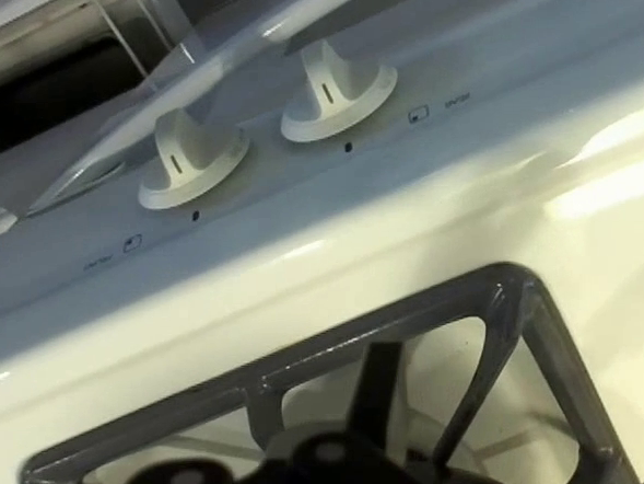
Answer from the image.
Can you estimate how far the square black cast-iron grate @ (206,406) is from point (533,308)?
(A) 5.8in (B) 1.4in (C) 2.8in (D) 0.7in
(A) 5.8in
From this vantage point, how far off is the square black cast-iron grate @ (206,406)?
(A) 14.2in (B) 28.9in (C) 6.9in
(A) 14.2in
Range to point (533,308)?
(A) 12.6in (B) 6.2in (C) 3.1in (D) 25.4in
(A) 12.6in
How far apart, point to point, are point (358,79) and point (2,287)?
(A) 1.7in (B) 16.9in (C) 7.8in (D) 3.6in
(C) 7.8in
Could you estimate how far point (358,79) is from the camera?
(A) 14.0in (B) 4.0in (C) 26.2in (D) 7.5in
(A) 14.0in
